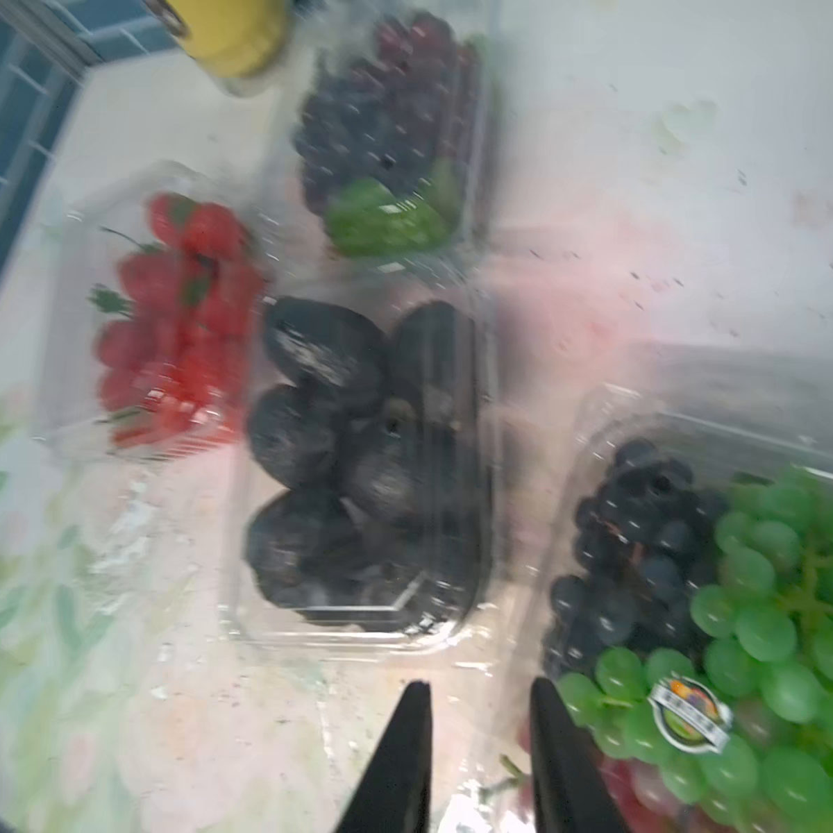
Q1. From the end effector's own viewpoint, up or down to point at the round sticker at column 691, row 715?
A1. Down, in the camera frame.

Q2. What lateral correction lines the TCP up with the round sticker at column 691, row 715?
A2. 7.5 centimetres to the right to line up with the round sticker at column 691, row 715.

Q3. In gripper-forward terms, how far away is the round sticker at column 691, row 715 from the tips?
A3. Roughly 4.1 centimetres.

